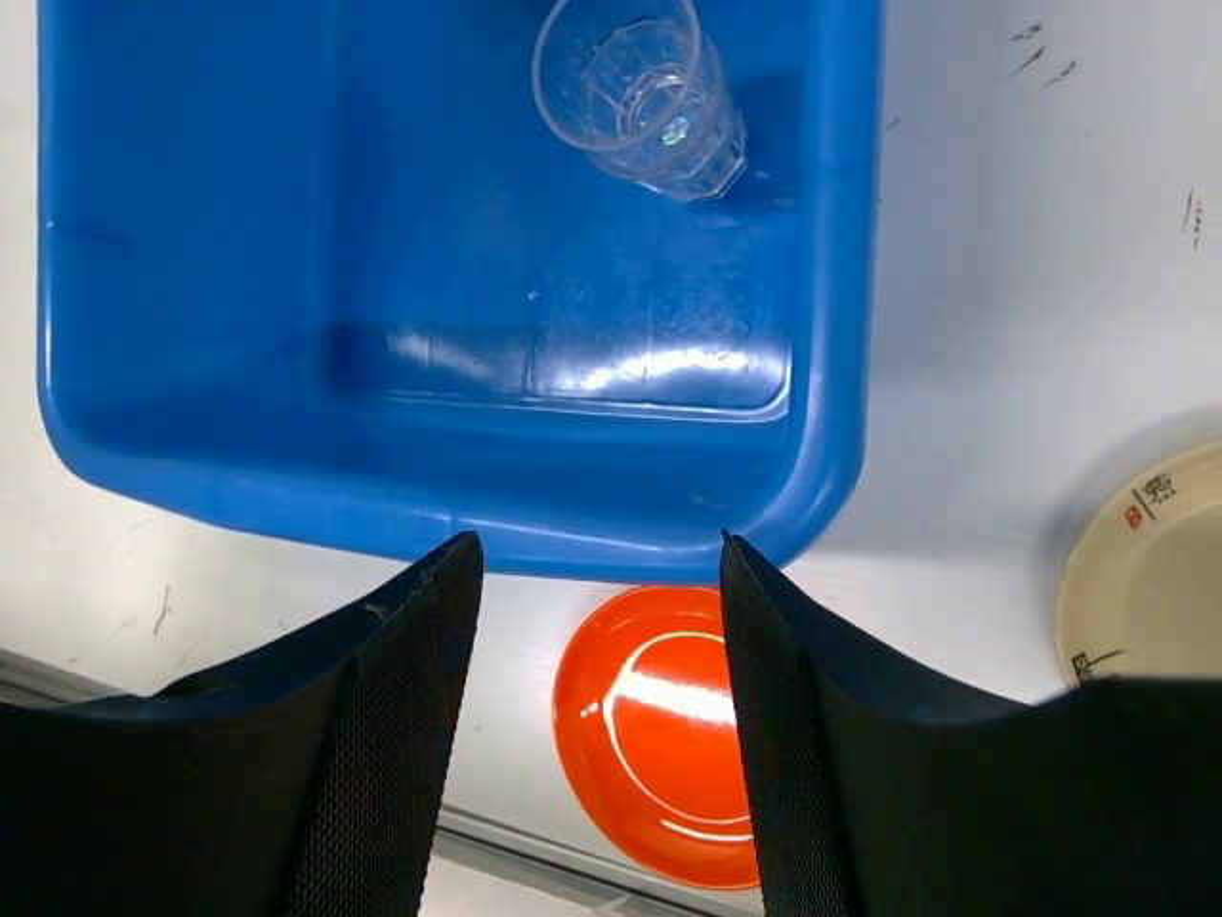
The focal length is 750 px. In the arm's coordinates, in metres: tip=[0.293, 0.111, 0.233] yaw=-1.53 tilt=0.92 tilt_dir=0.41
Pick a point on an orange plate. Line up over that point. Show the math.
Orange plate: at (642, 707)
Going straight down, the gripper lands at: (723, 511)
Error right in the picture ≈ -0.087 m
Error up in the picture ≈ -0.120 m
Picture right, in the arm's axes = (cos(yaw), sin(yaw)) = (cos(-1.53), sin(-1.53)) = (0.041, -0.999)
Picture up, in the arm's axes = (-sin(yaw), cos(yaw)) = (0.999, 0.041)
Move = error right · picture right + error up · picture up = -0.087 · (0.041, -0.999) + (-0.120) · (0.999, 0.041) = (-0.123, 0.082) m
Target = tip + move = (0.293, 0.111) + (-0.123, 0.082) = (0.170, 0.193) m
Distance to move = √((-0.123)² + 0.082²) = 0.148 m
Lined up already (within 0.02 m)? 0.148 ≥ 0.02, so no
